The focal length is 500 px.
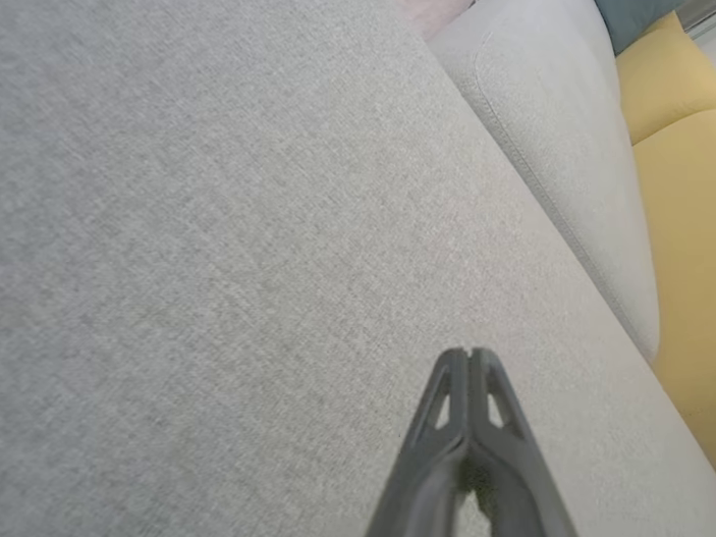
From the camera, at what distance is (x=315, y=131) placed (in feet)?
0.772

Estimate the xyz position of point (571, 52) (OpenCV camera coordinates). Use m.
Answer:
(0.443, -0.456, 1.015)

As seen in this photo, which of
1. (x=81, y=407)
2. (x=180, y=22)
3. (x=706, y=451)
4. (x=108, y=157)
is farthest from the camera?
(x=706, y=451)

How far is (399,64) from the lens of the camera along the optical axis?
338 millimetres

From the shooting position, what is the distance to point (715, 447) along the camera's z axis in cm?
66.7

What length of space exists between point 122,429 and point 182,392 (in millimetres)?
17

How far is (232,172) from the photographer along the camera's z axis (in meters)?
0.193

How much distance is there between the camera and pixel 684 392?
688mm

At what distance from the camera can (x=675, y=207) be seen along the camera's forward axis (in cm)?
107.7

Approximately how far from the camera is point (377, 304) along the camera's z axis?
0.691 feet

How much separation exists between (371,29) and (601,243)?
46.9cm

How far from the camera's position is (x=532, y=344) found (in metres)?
0.282

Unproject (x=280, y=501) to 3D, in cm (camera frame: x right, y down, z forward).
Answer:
(-2.4, 7.1, 15.2)

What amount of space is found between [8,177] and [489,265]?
0.219 metres

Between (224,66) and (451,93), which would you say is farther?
(451,93)

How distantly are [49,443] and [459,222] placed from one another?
217 mm

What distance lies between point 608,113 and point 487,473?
1.140m

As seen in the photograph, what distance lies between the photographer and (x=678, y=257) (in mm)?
930

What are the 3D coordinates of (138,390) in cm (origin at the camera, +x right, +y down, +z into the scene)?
(-5.8, 3.3, 14.3)

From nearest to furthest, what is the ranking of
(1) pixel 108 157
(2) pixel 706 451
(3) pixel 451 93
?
1. (1) pixel 108 157
2. (3) pixel 451 93
3. (2) pixel 706 451

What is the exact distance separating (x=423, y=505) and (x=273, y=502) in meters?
0.102

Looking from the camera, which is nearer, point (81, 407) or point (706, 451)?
point (81, 407)
